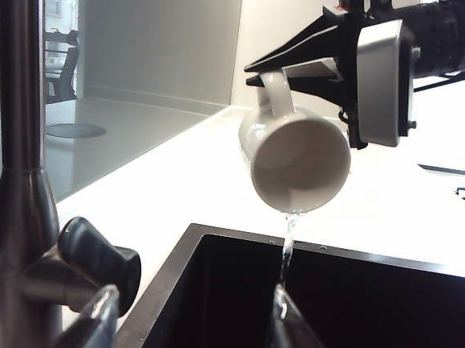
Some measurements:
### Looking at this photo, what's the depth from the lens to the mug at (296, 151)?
345 mm

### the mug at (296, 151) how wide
110 mm

